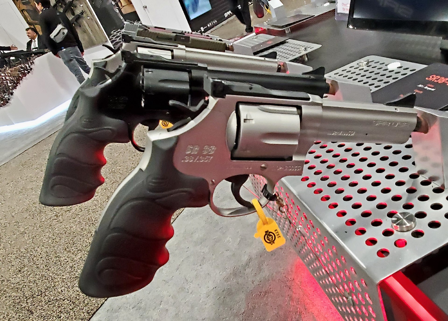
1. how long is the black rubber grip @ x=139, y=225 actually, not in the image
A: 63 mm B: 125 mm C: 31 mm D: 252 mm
B
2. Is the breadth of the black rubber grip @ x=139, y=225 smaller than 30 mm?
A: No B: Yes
A
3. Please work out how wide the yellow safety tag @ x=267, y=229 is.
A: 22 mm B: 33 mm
A
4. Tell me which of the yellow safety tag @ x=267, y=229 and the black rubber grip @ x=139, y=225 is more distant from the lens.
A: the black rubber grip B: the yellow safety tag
B
